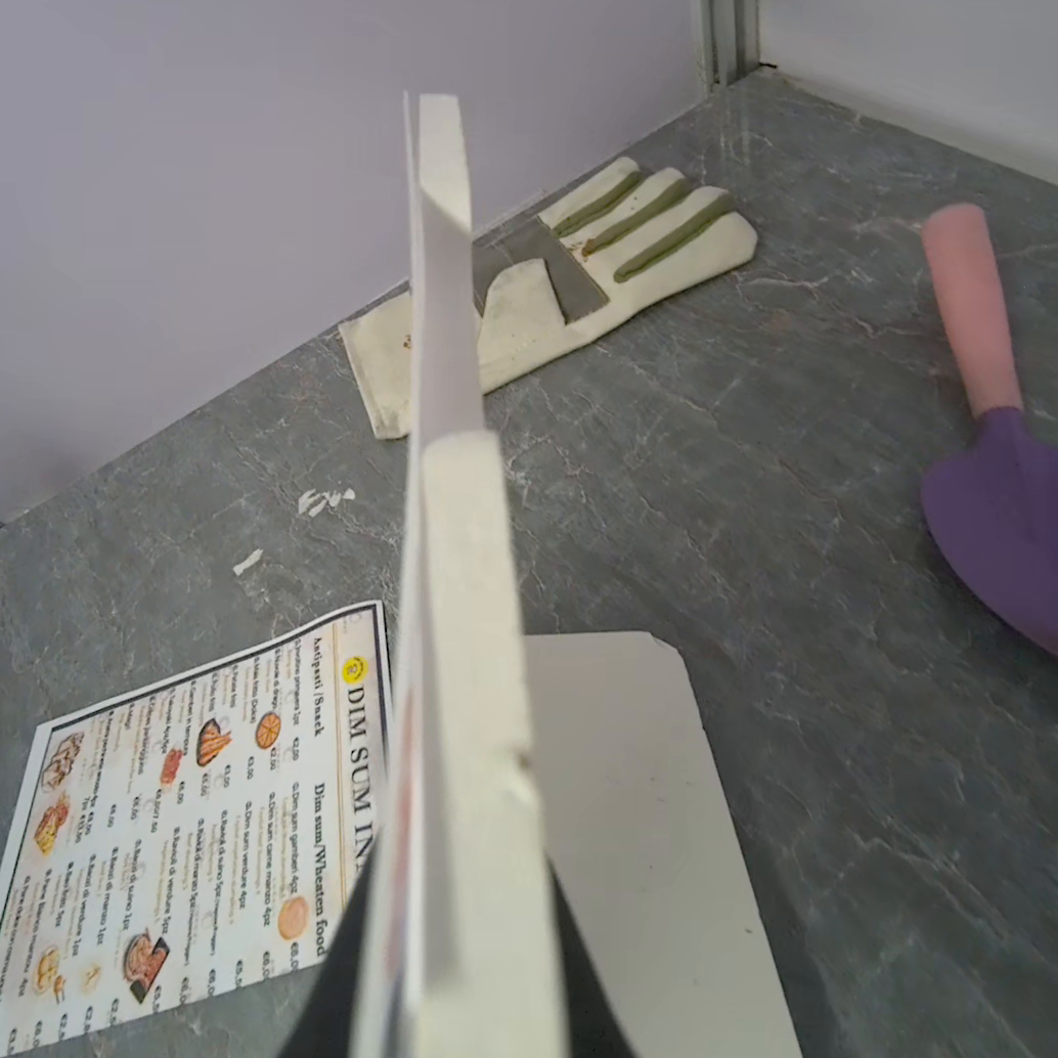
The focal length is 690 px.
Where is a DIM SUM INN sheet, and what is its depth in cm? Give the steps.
Location: (200, 795)
Endpoints: (122, 696), (213, 994)
Size in the image = √((213 − 122)² + (994 − 696)²) = 312 px
Actual size ≈ 14.9 cm
Distance = focal length × actual size ÷ size in the image = 690 × 14.9 ÷ 312 = 33.0 cm
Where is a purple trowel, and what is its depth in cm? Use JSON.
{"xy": [1052, 526], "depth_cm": 25.1}
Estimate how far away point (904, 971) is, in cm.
20.1
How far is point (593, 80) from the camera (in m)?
0.53
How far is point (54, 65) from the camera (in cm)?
41.0
